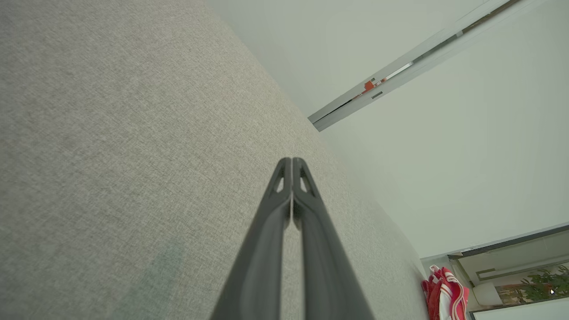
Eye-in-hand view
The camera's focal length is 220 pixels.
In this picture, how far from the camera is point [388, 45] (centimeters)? It's roughly 60.5 centimeters from the lens.
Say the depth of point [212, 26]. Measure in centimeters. Around 32.6 centimeters.
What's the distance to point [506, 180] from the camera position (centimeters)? Close to 78.4 centimeters.
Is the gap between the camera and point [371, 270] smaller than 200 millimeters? no
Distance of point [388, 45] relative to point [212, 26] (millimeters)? I'd say 503 millimeters.
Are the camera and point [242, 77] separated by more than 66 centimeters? no
